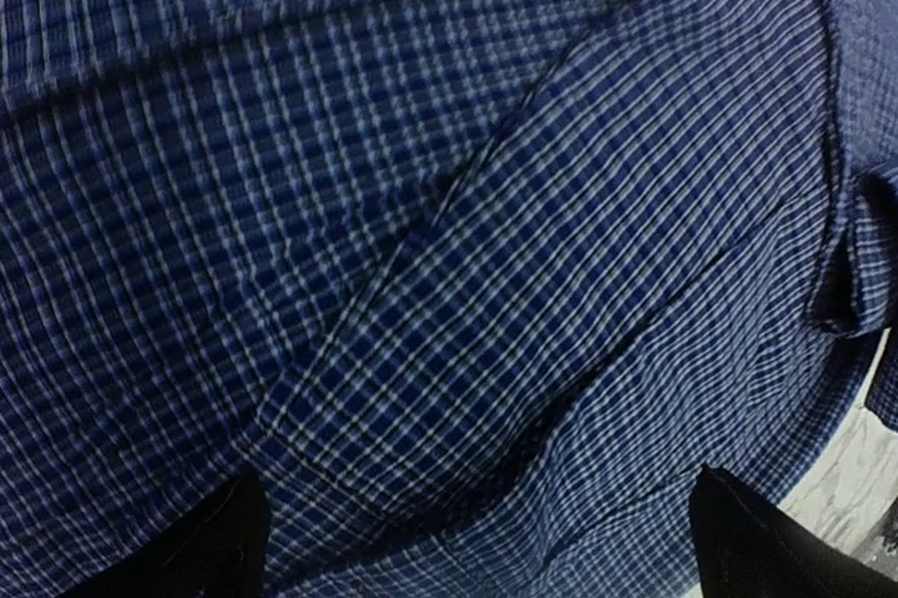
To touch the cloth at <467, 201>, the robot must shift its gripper 0 centimeters to the left, 5 centimeters up and 5 centimeters forward.
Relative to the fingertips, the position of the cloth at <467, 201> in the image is higher.
